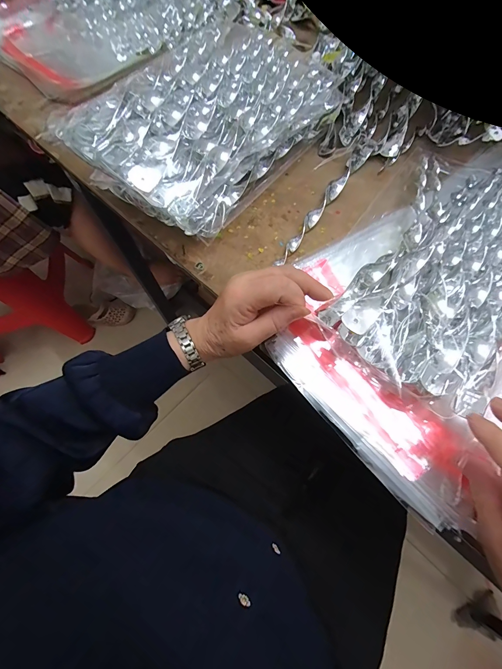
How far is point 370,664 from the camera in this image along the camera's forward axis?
331 mm

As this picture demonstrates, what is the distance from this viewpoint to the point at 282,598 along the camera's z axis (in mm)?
286

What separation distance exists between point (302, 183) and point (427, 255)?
209 millimetres

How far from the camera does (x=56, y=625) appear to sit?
217 millimetres

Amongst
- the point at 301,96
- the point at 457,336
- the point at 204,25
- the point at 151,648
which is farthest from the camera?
the point at 204,25

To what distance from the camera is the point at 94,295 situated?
1.091 m

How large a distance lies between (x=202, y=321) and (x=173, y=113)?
215 mm

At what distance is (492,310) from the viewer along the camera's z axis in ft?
0.948

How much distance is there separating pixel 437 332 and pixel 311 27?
2.147ft

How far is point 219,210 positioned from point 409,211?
0.223m

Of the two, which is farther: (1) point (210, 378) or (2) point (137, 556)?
(1) point (210, 378)

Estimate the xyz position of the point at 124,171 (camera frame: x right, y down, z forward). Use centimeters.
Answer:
(-12.4, -16.0, 29.9)

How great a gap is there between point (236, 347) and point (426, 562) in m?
0.929

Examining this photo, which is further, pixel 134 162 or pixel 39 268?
pixel 39 268

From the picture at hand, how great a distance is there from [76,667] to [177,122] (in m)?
0.464

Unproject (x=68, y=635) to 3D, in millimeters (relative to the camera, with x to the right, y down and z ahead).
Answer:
(-129, 213, 216)

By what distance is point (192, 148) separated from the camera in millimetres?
318

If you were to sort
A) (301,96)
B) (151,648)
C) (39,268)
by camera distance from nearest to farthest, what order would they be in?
1. (151,648)
2. (301,96)
3. (39,268)

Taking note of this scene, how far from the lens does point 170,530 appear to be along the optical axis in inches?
11.08

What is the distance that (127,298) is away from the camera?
1073 millimetres

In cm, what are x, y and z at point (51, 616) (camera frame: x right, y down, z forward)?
(-14.2, 20.2, 21.8)

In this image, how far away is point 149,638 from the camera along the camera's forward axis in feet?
0.748

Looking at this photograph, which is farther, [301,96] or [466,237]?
[301,96]
